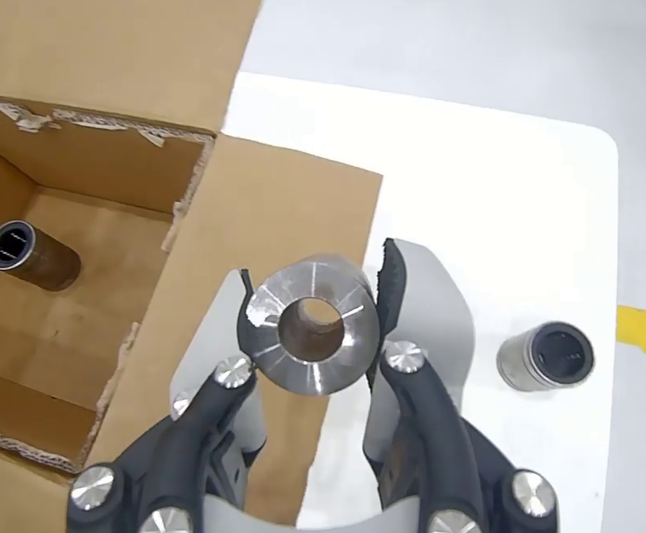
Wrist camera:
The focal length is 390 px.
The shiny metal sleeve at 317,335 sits 10.7 cm from the camera.
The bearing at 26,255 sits 34.3 cm from the camera.
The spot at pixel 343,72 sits 135.7 cm from the camera.
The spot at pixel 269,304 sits 10.3 cm from the camera.
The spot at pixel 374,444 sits 9.3 cm from the camera.
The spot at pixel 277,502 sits 20.1 cm from the camera.
